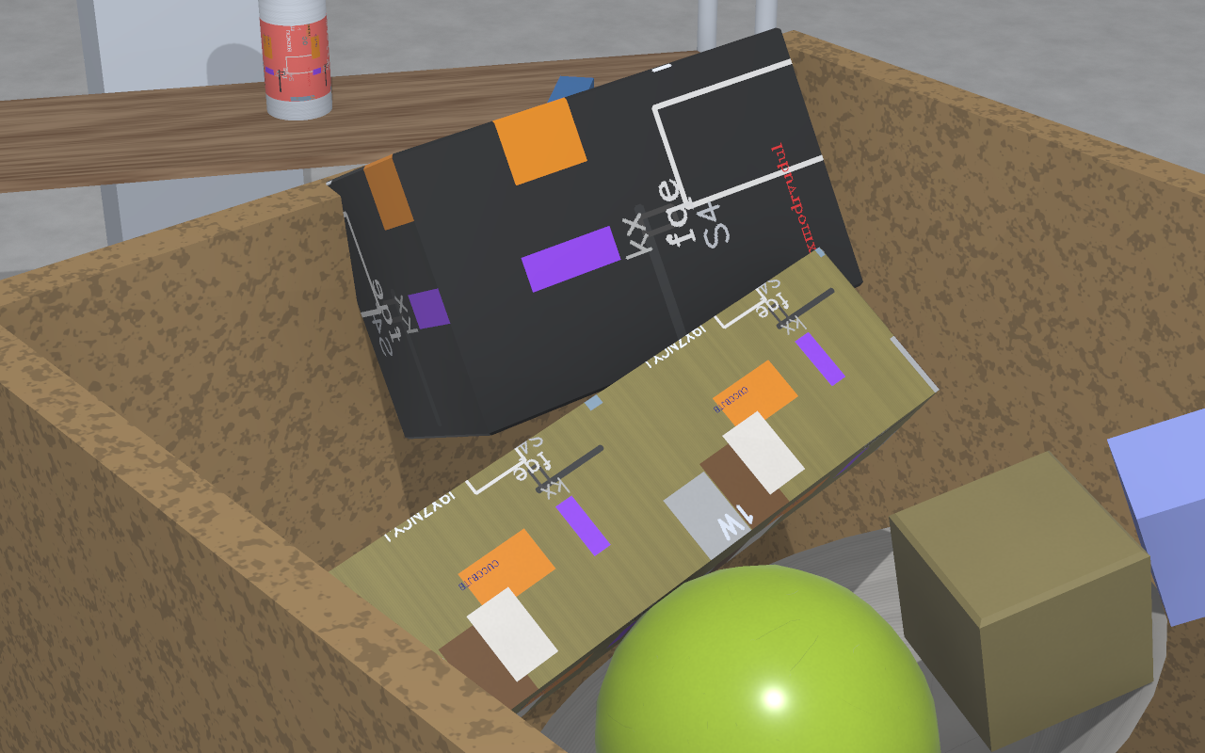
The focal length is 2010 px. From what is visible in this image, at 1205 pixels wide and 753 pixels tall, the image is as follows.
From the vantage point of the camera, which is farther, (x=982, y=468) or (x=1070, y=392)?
(x=982, y=468)

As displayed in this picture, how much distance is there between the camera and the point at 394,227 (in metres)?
0.504

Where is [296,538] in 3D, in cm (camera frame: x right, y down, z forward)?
(-8.6, 4.6, 56.5)

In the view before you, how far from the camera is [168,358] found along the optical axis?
0.512 metres

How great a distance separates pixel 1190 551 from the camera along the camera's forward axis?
0.484m

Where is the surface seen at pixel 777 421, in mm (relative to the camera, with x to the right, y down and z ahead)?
(43, 11, 500)

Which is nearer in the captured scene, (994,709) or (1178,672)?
(994,709)

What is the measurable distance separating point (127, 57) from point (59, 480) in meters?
1.601

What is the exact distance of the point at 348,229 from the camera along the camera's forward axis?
0.534 meters

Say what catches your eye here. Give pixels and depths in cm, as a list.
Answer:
- box (584, 234): 51.2 cm

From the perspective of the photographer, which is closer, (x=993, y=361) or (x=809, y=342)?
(x=809, y=342)

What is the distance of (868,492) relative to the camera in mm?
671

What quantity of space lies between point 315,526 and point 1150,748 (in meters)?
0.262

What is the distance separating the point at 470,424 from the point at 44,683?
0.121 m

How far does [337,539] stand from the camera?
0.576 metres

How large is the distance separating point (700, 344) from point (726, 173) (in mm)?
54

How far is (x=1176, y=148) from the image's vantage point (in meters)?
2.722

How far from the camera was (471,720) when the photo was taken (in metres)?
0.340
